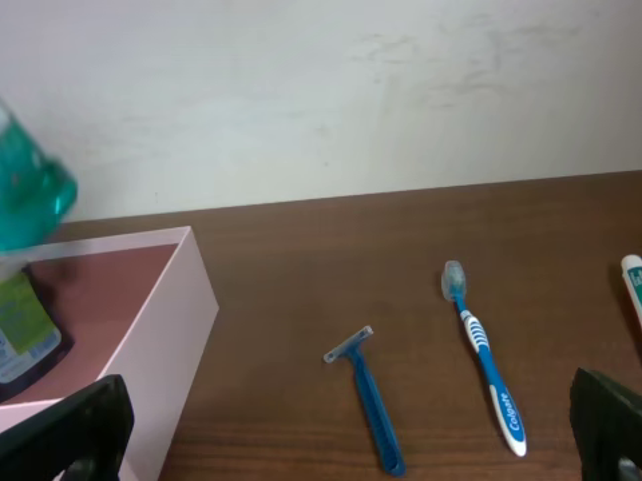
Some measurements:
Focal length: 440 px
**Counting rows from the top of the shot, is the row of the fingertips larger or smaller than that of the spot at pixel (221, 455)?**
Smaller

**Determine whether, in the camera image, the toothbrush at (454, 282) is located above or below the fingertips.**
Above

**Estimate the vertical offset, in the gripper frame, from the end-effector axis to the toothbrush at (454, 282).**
12.4 cm down

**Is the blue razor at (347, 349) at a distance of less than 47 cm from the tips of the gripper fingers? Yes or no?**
Yes

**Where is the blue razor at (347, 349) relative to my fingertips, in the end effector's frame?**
0.5 cm right, then 15.3 cm down, then 20.7 cm forward

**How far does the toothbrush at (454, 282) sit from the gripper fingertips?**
Roughly 30.8 cm

